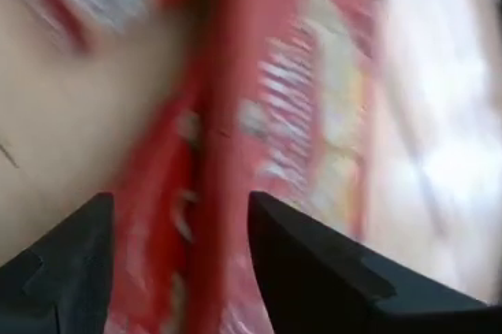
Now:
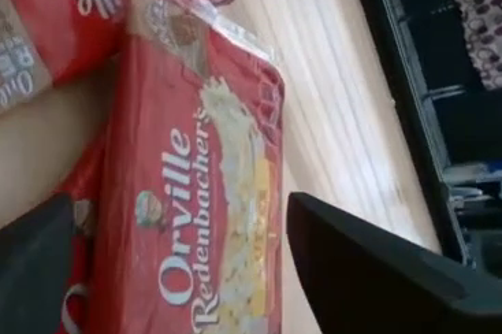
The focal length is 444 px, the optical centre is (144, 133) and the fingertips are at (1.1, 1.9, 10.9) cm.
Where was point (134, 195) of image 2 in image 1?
[239, 104]
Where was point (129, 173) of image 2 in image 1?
[234, 85]
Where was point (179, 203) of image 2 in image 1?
[278, 112]
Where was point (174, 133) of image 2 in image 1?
[276, 44]
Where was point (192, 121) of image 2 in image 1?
[292, 31]
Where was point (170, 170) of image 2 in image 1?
[271, 80]
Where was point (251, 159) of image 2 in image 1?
[347, 69]
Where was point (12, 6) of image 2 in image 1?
out of view
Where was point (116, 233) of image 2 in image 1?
[222, 140]
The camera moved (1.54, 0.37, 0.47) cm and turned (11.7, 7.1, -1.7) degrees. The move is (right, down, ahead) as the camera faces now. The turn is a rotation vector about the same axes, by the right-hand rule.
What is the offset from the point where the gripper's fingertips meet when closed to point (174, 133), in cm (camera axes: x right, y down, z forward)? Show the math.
In image 1: (276, 44)
Lens distortion: small
With the camera's turn undone = (276, 44) rotated by (-11.7, -7.1, 1.7) degrees = (217, 140)
Shift in x = 217 - 174 = 43 px
Pixels from centre = 217 - 144 = 73 px
Depth = (focal length * move right - pixels from centre * move ahead) / shift = (444 * 1.54 - 73 * 0.47) / 43 = (683.76 - 34.31) / 43 = 649.45 / 43 = 15.1 cm
Right of the camera = (x - centre x) * depth / focal length = (174 - 144) * 15.1 / 444 = 1.0 cm
Down from the camera = (y - centre y) * depth / focal length = (133 - 133) * 15.1 / 444 = 0.0 cm
From the fingertips = (right, down, depth) - fingertips = (1.0, 0.0, 15.1) - (1.1, 1.9, 10.9) = (-0.1, -1.9, 4.2) cm
Between the fingers? no
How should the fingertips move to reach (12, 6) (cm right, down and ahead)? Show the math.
In image 1: out of view, so can't triangulate
Estimated depth ≈ 12.7 cm
Right of the camera = (x - centre x) * depth / focal length = (12 - 144) * 12.7 / 444 = -3.8 cm
Down from the camera = (y - centre y) * depth / focal length = (6 - 133) * 12.7 / 444 = -3.6 cm
From the fingertips = (right, down, depth) - fingertips = (-3.8, -3.6, 12.7) - (1.1, 1.9, 10.9) = (-4.9, -5.5, 1.8) cm
Between the fingers? no
